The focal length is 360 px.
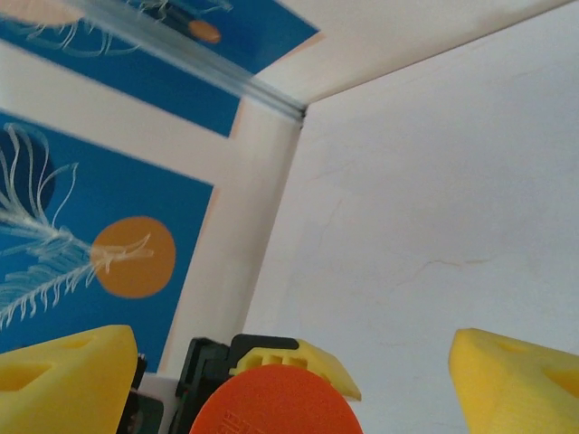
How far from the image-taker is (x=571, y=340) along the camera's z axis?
0.932 ft

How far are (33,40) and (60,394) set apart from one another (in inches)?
29.50

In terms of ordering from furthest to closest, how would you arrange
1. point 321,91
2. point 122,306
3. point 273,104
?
point 273,104 > point 321,91 > point 122,306

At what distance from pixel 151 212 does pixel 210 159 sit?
0.166m

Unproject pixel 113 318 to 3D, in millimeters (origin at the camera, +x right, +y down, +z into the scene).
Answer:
(-337, 197, 683)

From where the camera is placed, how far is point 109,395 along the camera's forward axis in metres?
0.082

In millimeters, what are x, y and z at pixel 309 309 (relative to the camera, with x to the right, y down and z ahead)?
(36, 150, 576)

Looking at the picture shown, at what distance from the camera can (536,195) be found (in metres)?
0.339

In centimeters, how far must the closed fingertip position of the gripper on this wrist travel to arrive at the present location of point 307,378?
1.5

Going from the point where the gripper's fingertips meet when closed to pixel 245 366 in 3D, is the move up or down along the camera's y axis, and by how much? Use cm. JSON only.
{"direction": "down", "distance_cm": 4.5}

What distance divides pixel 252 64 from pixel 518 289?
0.619 meters

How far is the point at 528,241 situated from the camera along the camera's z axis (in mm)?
332

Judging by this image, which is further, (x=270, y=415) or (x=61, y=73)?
(x=61, y=73)

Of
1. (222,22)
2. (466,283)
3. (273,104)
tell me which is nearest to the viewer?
(466,283)

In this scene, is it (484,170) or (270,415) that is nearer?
(270,415)

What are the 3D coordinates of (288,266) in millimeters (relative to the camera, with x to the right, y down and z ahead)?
(1, 93, 672)

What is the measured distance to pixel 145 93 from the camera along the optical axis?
2.287ft

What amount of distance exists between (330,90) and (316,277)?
0.390m

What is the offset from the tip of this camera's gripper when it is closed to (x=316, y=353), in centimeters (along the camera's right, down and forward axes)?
(1.3, 3.7, 8.8)

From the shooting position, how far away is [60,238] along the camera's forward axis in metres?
0.636

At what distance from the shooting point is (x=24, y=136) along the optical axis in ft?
1.986

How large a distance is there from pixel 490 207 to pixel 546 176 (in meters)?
0.057

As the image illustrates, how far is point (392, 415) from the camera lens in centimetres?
39.7

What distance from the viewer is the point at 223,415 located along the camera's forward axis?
98 millimetres

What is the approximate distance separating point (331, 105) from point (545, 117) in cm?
42.1

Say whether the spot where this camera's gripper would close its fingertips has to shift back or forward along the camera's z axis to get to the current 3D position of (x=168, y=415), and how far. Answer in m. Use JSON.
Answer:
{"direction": "forward", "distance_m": 0.102}

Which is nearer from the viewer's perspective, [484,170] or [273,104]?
[484,170]
